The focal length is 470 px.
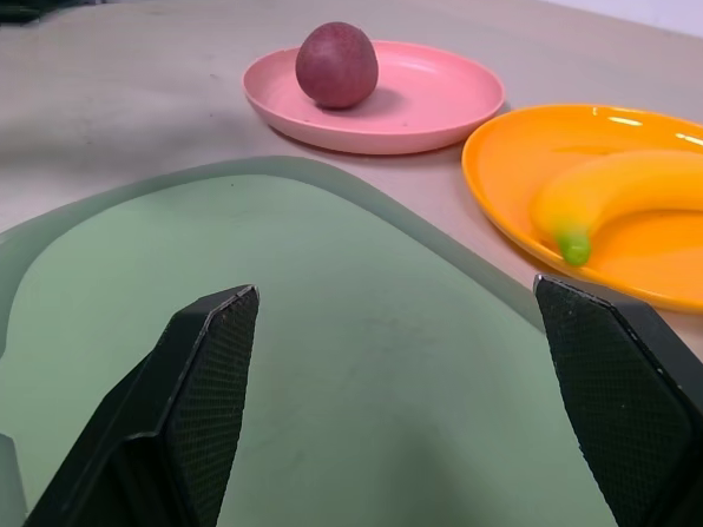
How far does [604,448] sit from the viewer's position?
0.074m

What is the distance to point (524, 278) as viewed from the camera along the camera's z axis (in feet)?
0.718

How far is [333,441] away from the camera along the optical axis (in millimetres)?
151

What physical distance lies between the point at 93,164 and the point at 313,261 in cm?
17.3

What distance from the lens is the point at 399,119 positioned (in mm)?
348

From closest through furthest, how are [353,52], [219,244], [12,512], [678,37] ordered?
[12,512]
[219,244]
[353,52]
[678,37]

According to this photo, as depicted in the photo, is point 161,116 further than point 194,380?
Yes

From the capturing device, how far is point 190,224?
0.797 ft

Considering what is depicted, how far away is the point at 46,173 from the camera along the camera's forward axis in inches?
11.19

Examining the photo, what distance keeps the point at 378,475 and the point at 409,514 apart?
0.047ft

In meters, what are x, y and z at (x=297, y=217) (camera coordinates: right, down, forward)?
(-0.029, -0.025, 0.250)

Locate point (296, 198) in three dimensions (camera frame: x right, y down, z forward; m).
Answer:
(-0.031, -0.037, 0.264)

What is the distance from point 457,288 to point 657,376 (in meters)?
0.149

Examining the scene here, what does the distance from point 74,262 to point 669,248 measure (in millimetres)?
290

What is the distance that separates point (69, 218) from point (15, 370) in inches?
4.02

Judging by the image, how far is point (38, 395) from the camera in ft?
0.534

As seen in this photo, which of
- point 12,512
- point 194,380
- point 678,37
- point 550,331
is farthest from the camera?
point 678,37

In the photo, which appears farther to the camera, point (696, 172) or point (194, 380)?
point (696, 172)

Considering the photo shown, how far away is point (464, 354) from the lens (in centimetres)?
18.4

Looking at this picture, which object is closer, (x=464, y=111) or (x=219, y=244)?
(x=219, y=244)

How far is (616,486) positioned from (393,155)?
10.25 inches

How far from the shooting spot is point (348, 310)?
7.87 inches

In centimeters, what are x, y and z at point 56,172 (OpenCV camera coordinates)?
(-18.2, -5.6, 28.6)
